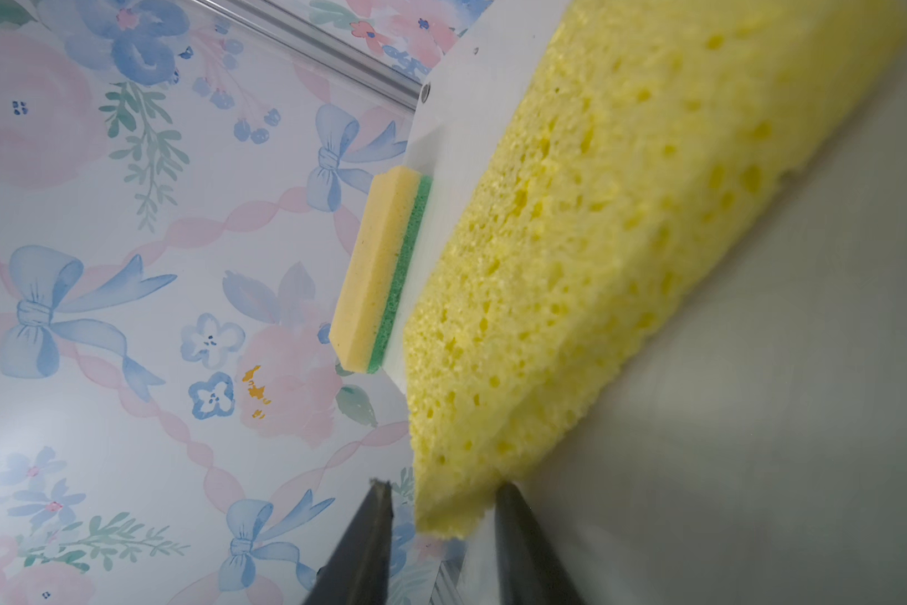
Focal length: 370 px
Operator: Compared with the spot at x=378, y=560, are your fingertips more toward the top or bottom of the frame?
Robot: top
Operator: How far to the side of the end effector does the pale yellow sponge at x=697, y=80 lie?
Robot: right by 1.6 in
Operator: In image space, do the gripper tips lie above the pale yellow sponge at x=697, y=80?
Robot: no
